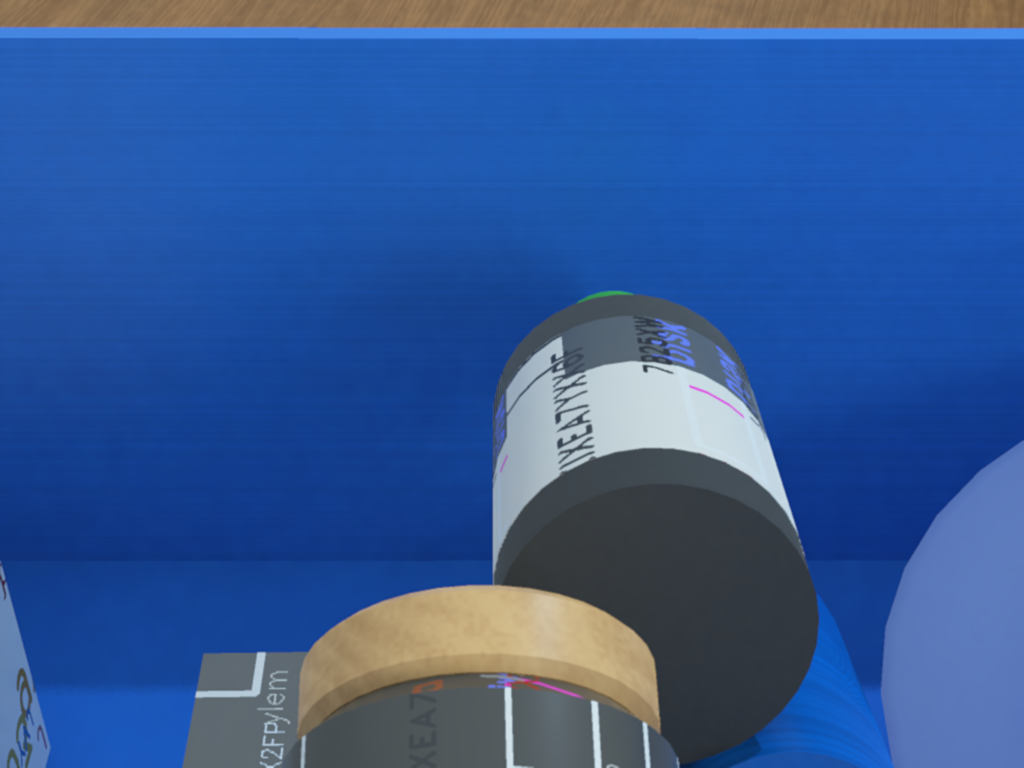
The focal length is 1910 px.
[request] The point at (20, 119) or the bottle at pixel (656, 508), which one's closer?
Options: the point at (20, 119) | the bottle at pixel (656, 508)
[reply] the bottle at pixel (656, 508)
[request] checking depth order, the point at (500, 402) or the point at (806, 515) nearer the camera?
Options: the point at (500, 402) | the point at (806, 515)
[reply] the point at (500, 402)
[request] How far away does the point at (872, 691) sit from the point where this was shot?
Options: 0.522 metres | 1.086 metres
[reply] 0.522 metres
